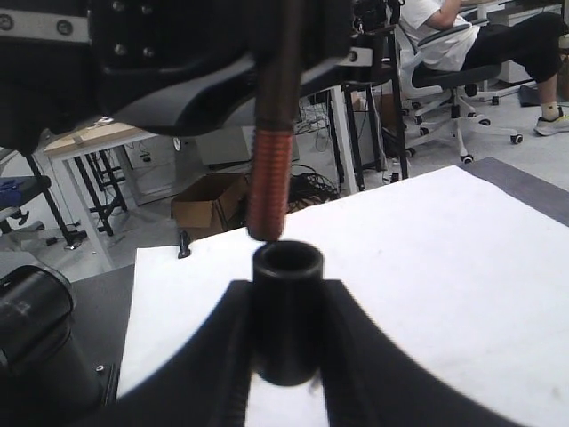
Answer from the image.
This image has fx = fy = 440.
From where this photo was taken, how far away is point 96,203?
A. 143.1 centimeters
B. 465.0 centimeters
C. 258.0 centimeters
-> C. 258.0 centimeters
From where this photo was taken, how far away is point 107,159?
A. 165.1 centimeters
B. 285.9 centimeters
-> B. 285.9 centimeters
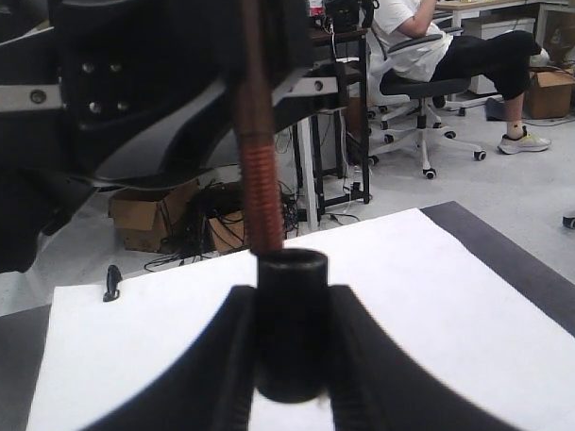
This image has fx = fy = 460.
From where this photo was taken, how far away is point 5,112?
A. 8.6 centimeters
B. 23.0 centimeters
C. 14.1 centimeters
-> C. 14.1 centimeters
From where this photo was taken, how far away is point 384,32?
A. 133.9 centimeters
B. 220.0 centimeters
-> B. 220.0 centimeters
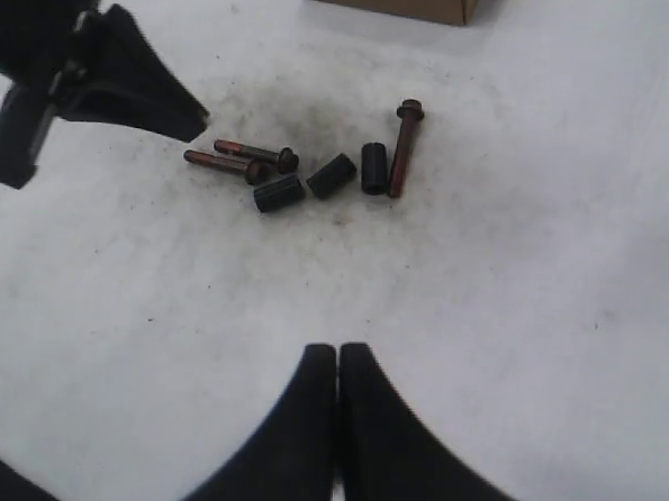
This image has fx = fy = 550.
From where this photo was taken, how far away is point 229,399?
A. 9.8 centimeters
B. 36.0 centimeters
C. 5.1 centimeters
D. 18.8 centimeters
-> B. 36.0 centimeters
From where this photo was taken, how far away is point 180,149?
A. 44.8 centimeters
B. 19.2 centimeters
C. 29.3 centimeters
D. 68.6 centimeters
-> A. 44.8 centimeters
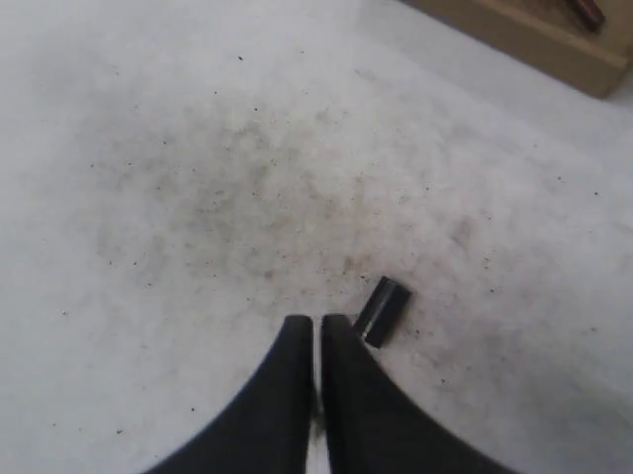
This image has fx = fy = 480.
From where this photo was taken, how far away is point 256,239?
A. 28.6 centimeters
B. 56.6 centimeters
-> A. 28.6 centimeters
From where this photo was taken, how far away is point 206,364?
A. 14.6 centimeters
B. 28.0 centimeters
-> B. 28.0 centimeters
